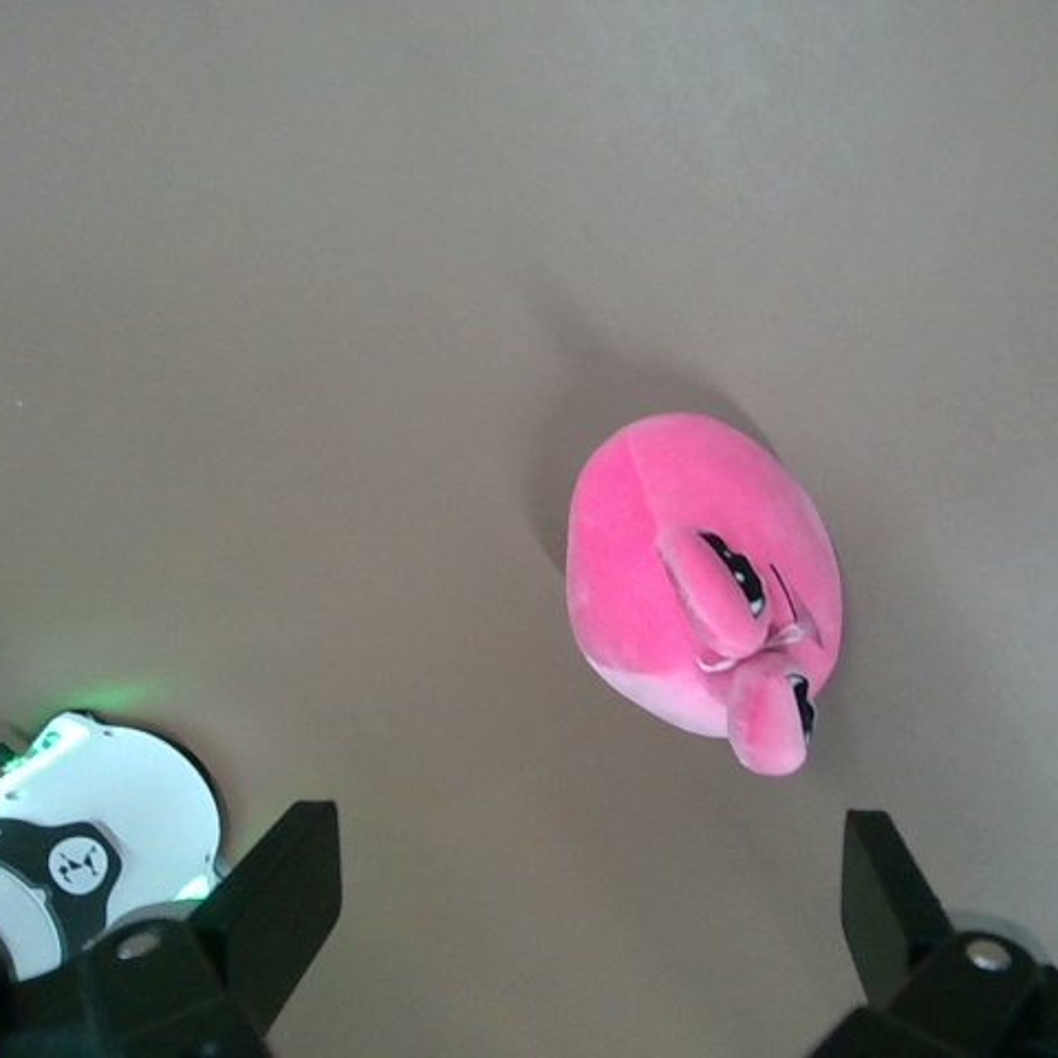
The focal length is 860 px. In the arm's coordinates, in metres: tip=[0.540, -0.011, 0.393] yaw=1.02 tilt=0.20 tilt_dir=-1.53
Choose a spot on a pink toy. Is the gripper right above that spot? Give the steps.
Pink toy: at (699, 556)
Going straight down, the gripper lands at: (701, 590)
Error right in the image ≈ -0.001 m
Error up in the image ≈ 0.012 m
Image right, in the arm's axes = (cos(yaw), sin(yaw)) = (cos(1.02), sin(1.02)) = (0.523, 0.852)
Image up, in the arm's axes = (-sin(yaw), cos(yaw)) = (-0.852, 0.523)
Move = error right · image right + error up · image up = -0.001 · (0.523, 0.852) + 0.012 · (-0.852, 0.523) = (-0.011, 0.005) m
Goal = tip + move = (0.540, -0.011) + (-0.011, 0.005) = (0.529, -0.006) m
Length of the move = √((-0.011)² + 0.005²) = 0.012 m
Lined up (within 0.02 m)? 0.012 < 0.02, so yes
